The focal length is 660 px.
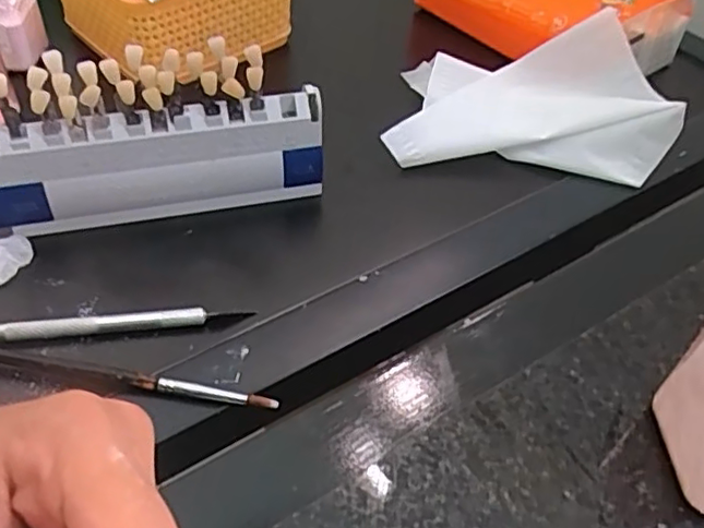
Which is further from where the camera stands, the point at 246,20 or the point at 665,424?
the point at 246,20

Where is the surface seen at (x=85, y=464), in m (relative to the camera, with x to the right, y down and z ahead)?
(-0.055, 0.041, 0.133)

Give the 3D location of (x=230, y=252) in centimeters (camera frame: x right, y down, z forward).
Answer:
(-6.5, -0.6, 35.0)

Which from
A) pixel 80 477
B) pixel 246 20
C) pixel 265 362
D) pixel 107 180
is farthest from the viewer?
pixel 246 20

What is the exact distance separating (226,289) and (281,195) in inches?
2.93

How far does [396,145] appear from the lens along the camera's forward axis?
398mm

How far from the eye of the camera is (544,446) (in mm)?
200

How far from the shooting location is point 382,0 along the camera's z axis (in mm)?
1023

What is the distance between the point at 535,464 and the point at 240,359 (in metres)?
0.15

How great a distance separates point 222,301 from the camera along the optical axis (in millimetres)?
319

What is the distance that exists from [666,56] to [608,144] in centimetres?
13.6

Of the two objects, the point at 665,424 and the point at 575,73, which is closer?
the point at 665,424

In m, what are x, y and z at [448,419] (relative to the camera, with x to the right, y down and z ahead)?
(0.030, 0.048, 0.205)

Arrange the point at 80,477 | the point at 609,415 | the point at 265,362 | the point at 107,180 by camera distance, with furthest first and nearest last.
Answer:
the point at 107,180, the point at 265,362, the point at 609,415, the point at 80,477

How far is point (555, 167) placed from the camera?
411mm

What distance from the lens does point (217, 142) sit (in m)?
0.35

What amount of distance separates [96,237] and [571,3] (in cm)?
34.6

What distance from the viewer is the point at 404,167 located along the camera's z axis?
16.05 inches

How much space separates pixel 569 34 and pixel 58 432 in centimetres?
40.3

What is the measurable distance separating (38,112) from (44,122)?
0.040 feet

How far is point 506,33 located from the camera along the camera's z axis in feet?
1.67

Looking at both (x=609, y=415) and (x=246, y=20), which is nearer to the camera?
(x=609, y=415)

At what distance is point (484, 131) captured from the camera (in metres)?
0.41
